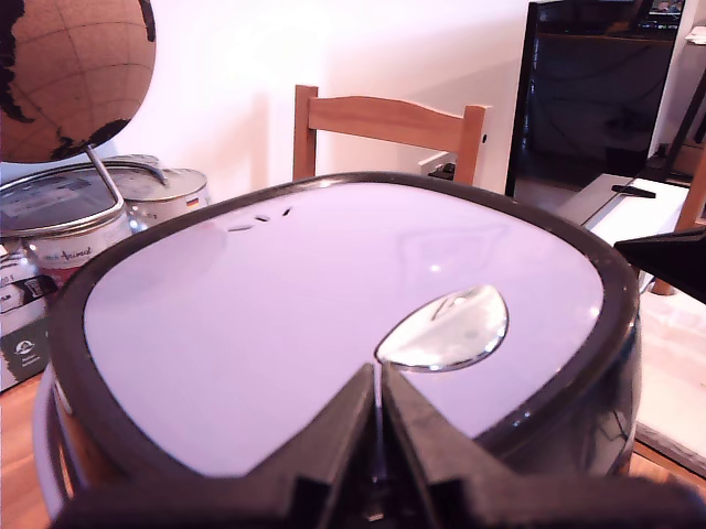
Query: Can you estimate how far the spot at pixel column 376, row 43 is from the globe at column 73, row 72?
Options: 124.9cm | 34.4cm | 65.6cm | 18.1cm
Result: 65.6cm
Query: What depth does the camera see the spot at pixel column 22, row 409 at?
Options: 63.4cm | 38.8cm | 23.7cm | 14.5cm
Result: 38.8cm
Query: Compared with the globe at column 73, row 72, is the spot at pixel column 279, row 83 farther from the camera?
Options: No | Yes
Result: Yes
Query: How far is the spot at pixel column 405, row 438 from me, looking through this camera?
Options: 15.5cm | 26.0cm | 9.2cm | 43.8cm
Result: 9.2cm
Query: The spot at pixel column 279, row 83 is how far from the spot at pixel column 22, row 409?
Options: 61.3cm | 35.2cm
Result: 61.3cm
Query: State how much farther from the camera the spot at pixel column 376, row 43 is than the spot at pixel column 19, row 255.
Options: 51.8cm | 31.7cm
Result: 51.8cm
Query: i need the depth for the spot at pixel column 428, row 49
Options: 107.2cm | 73.0cm | 231.1cm | 157.4cm
Result: 107.2cm
